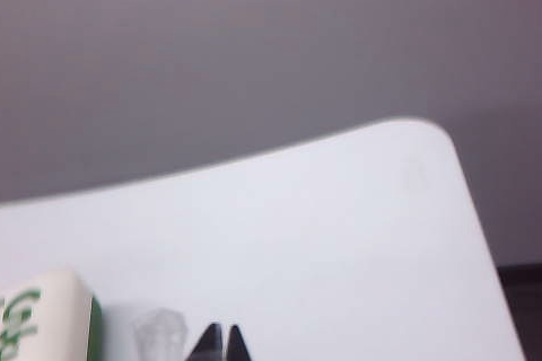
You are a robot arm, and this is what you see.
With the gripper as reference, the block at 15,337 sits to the left.
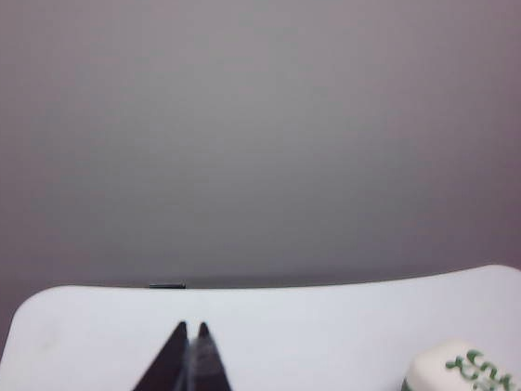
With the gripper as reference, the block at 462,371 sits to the right.
